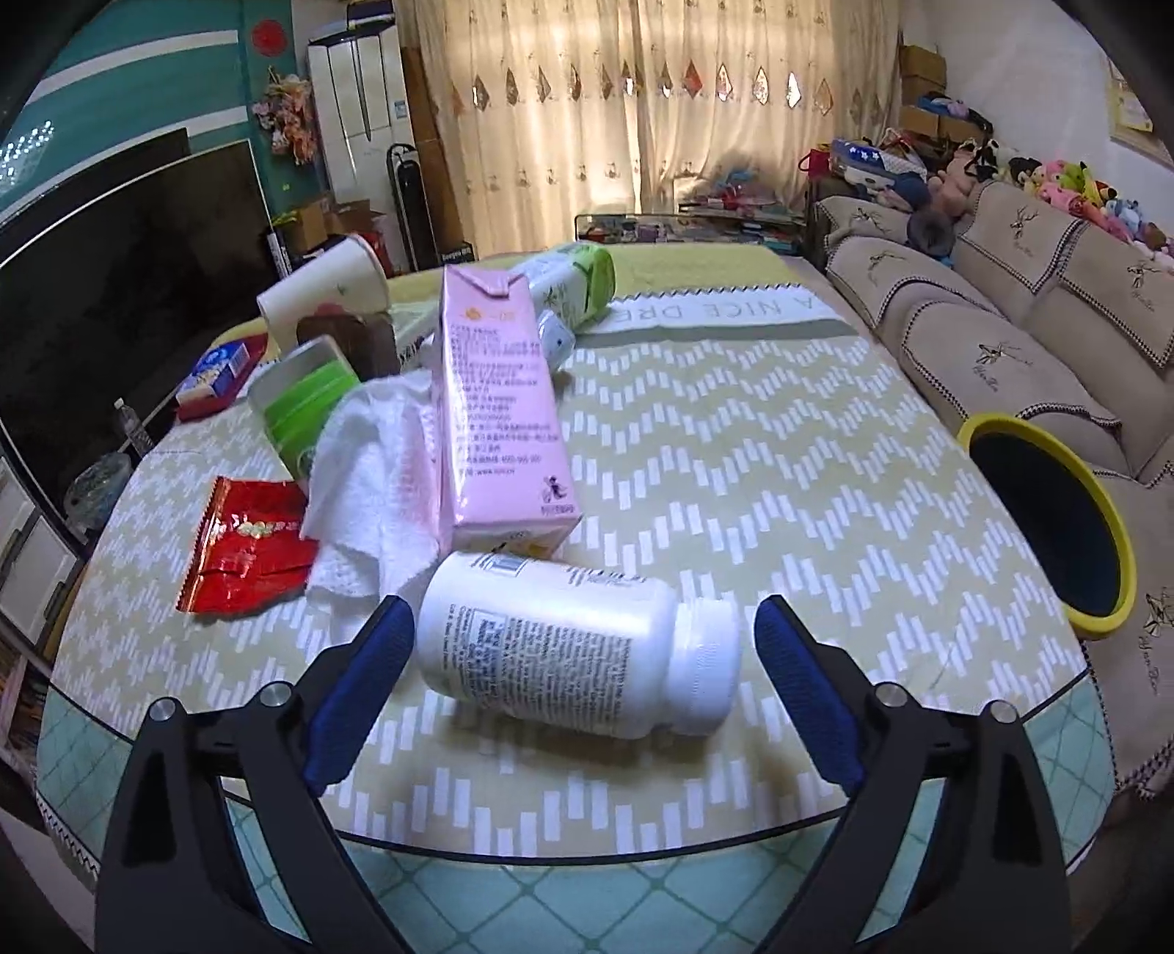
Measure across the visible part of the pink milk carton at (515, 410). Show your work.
Physical size: about 3.9 cm
Edges: (443, 420), (555, 405)
Size in pixels = sqrt((555 - 443)^2 + (420 - 405)^2) = 113 px
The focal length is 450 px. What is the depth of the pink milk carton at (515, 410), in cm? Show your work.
Depth = focal length * physical size / size in pixels = 450 * 3.9 / 113 = 15.5 cm
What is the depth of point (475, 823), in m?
0.106
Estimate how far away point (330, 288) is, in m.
0.250
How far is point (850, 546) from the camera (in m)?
0.166
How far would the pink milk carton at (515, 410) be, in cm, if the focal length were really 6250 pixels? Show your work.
Depth = focal length * physical size / size in pixels = 6250 * 3.9 / 113 = 215.7 cm
